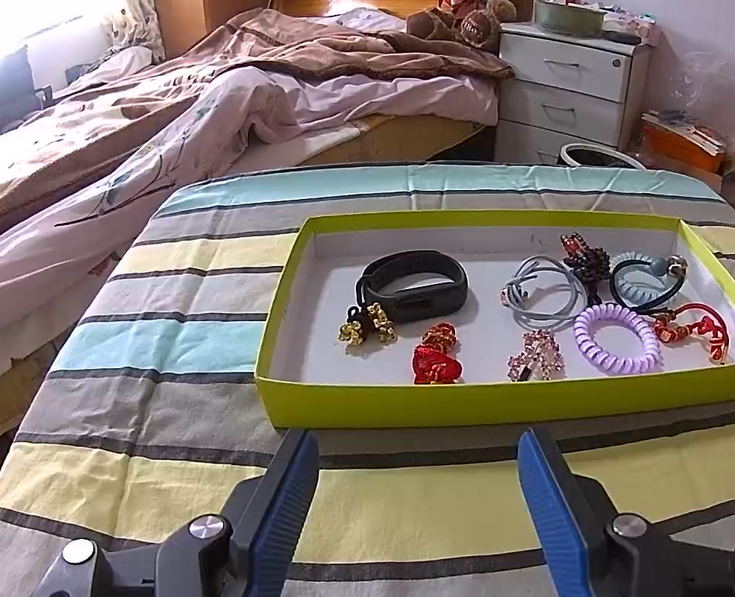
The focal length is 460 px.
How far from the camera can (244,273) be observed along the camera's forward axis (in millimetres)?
319

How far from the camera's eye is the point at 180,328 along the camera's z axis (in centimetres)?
27.4

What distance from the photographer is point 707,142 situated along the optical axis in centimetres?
110.8

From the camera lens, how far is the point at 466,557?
0.514 ft

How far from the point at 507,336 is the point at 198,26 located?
245.1cm

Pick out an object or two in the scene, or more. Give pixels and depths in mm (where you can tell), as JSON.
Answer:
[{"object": "striped cloth", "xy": [427, 513], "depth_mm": 174}, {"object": "purple coil tie", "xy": [618, 335]}, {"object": "pink beaded clip", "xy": [536, 358], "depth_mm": 226}, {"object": "black wristband", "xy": [416, 285]}, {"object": "red knot ornament", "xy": [436, 365], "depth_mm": 219}, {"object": "bed", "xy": [166, 133], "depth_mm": 671}]

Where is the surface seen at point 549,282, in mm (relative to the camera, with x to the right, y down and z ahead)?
(117, -11, 280)

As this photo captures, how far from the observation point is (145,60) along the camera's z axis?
2.125 metres

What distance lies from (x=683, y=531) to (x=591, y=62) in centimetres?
123.0

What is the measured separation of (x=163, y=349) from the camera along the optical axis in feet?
0.850

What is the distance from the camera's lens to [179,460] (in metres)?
0.199

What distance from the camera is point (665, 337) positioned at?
0.228 metres

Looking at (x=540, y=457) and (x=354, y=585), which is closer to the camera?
(x=540, y=457)

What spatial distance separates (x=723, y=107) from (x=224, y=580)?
5.772 feet

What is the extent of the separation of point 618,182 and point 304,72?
0.784m

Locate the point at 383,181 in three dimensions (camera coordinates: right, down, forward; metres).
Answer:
(0.013, -0.107, 0.411)

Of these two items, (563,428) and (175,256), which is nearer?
(563,428)

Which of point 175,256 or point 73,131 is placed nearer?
point 175,256
